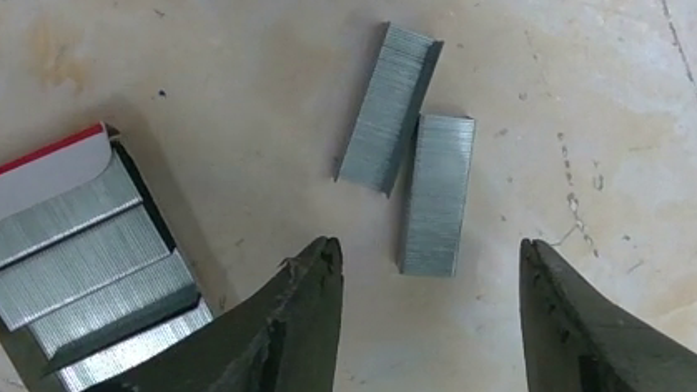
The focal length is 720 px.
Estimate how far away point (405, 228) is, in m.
0.163
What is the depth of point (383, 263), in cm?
16.6
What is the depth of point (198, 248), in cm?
15.9
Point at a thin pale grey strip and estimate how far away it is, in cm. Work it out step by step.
Position in the image: (115, 248)
Endpoints: (62, 241), (87, 292)
Size in pixels = √((87 - 62)² + (292 - 241)²) = 57 px
Real size ≈ 1.2 cm
Distance from the camera = focal length × real size / size in pixels = 720 × 1.2 / 57 = 15.2 cm
